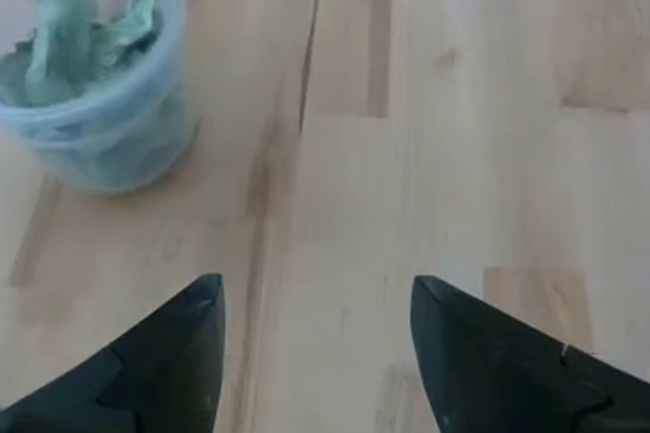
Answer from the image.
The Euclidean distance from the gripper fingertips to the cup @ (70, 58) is 17 centimeters.
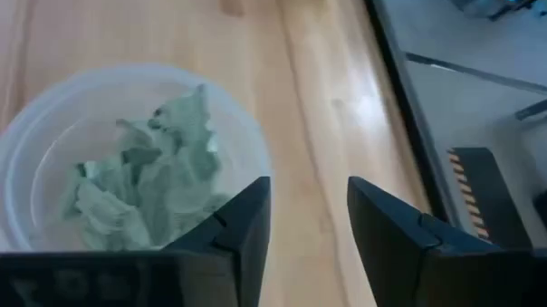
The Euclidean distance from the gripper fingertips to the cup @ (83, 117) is 11 centimeters.
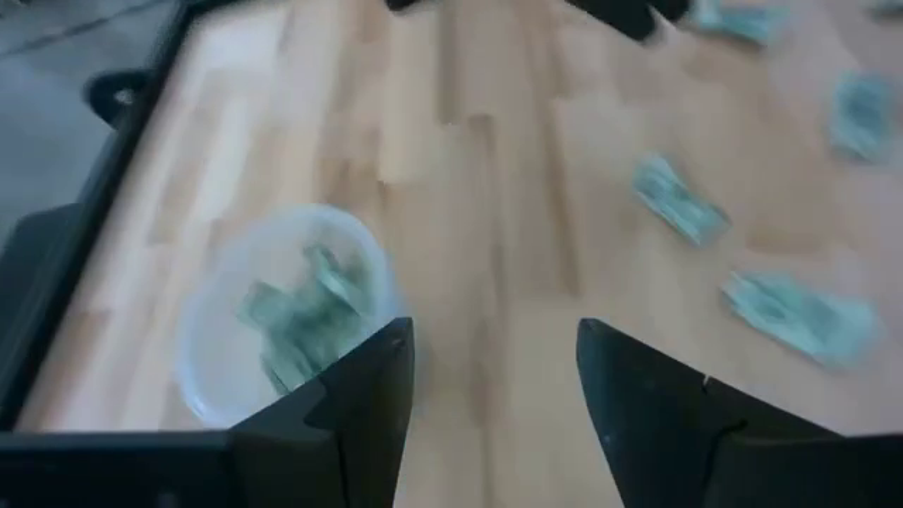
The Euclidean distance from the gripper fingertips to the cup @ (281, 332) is 14 centimeters.
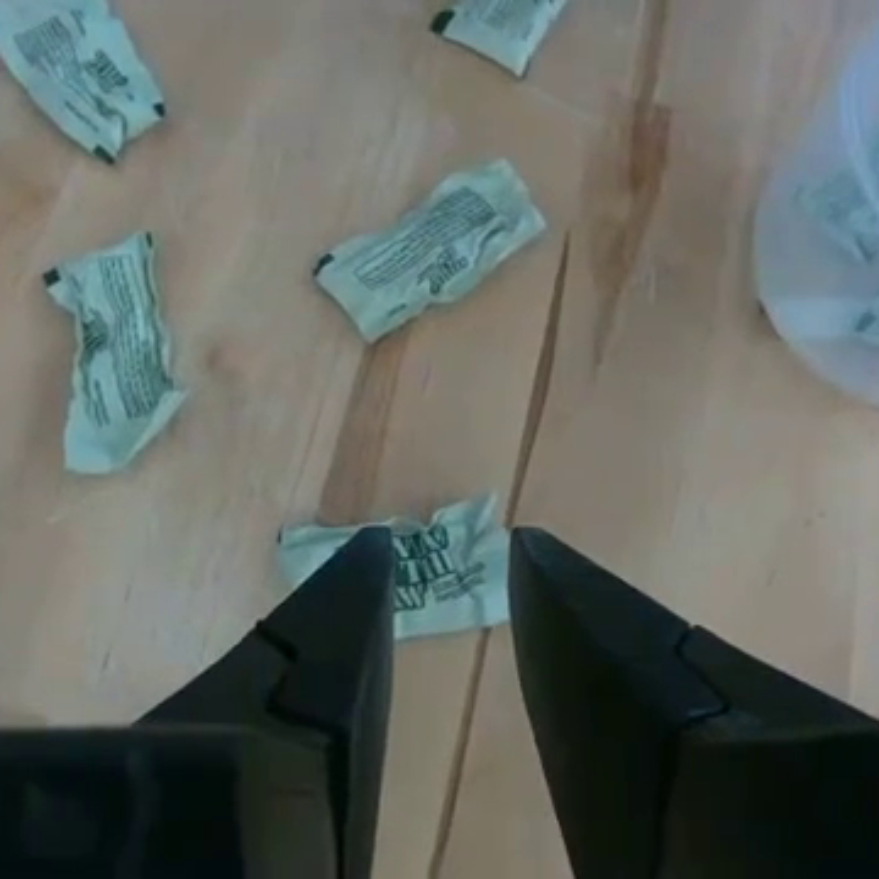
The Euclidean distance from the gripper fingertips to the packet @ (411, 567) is 7 centimeters.
